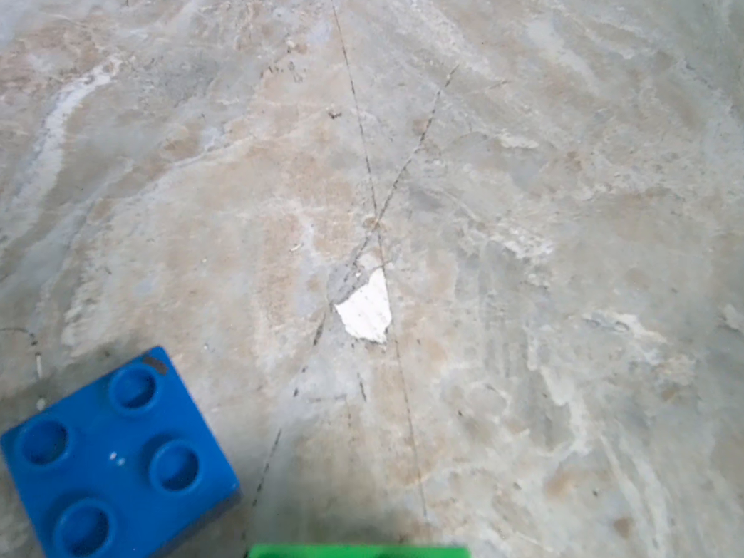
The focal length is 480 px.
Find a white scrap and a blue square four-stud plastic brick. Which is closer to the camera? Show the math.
White scrap: at (367, 315), depth ≈ 13.1 cm
Blue square four-stud plastic brick: at (120, 469), depth ≈ 8.7 cm
Depths: 8.7 < 13.1
Closer: blue square four-stud plastic brick
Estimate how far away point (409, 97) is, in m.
0.171
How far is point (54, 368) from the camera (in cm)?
11.2
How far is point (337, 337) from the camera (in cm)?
12.7
